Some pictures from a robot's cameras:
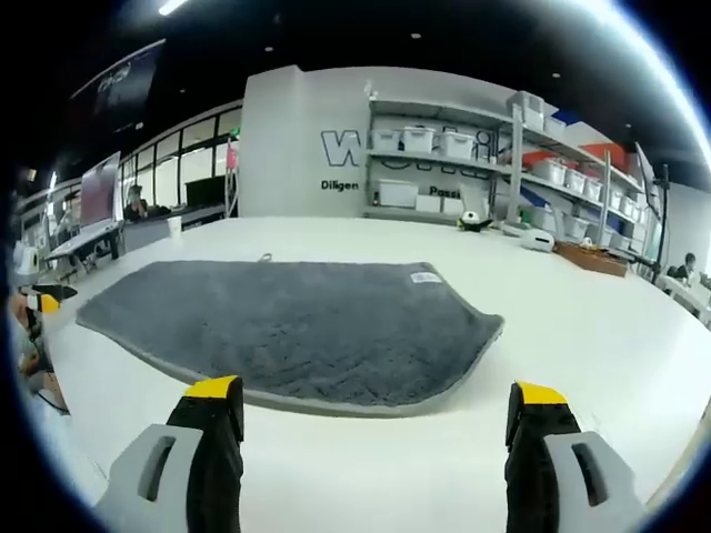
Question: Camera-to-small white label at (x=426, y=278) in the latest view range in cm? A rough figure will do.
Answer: 41 cm

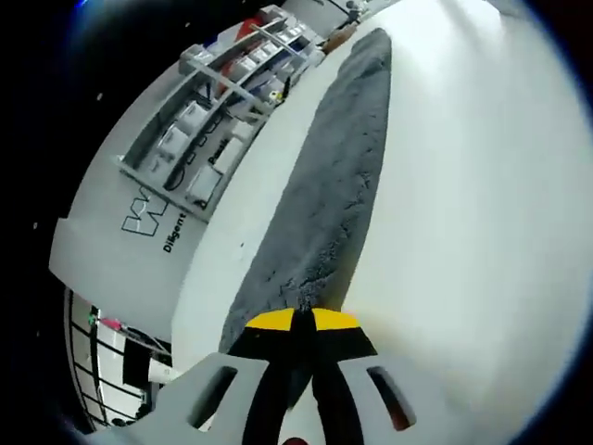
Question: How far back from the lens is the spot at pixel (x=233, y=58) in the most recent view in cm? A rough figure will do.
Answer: 243 cm

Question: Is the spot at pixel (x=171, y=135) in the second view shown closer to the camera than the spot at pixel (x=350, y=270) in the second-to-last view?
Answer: No

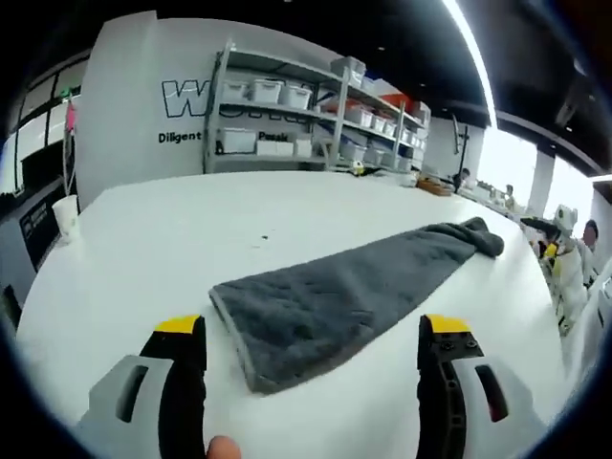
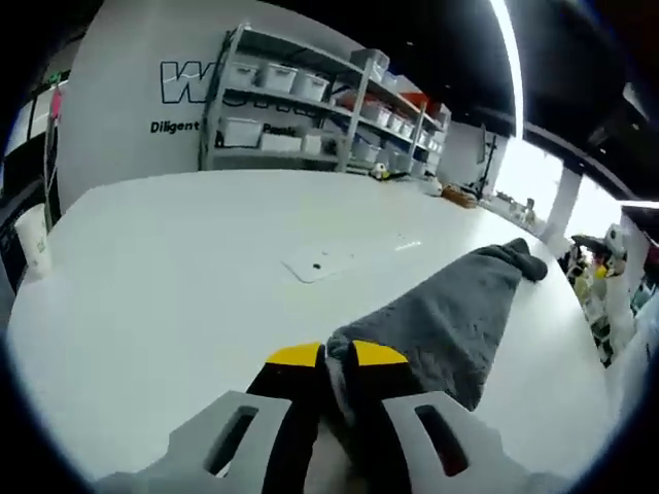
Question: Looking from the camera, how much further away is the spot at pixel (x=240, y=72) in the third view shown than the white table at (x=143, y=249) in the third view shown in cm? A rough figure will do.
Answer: 156 cm

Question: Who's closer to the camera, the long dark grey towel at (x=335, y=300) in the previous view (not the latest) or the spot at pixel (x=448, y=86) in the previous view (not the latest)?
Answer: The long dark grey towel at (x=335, y=300) in the previous view (not the latest)

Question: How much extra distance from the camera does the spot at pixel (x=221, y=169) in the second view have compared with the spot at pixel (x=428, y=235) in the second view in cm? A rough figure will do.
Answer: 194 cm

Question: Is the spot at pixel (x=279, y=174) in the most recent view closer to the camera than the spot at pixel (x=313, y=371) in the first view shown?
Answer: No

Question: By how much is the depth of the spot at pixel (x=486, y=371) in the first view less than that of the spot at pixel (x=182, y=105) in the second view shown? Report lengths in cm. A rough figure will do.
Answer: 186 cm

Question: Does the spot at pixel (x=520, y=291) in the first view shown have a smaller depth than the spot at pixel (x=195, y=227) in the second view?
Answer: Yes

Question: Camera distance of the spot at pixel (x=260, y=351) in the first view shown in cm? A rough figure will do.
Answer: 21 cm

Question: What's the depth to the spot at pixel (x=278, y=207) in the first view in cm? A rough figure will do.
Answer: 271 cm

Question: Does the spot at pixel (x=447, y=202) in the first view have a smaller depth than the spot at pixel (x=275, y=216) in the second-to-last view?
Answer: No

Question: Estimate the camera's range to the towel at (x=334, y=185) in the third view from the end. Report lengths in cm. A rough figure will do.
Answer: 17 cm

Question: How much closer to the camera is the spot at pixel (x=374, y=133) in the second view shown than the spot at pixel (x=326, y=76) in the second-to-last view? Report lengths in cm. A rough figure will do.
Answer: 181 cm

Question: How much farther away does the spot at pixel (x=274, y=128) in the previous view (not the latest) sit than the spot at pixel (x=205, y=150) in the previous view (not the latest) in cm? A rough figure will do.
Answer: 43 cm

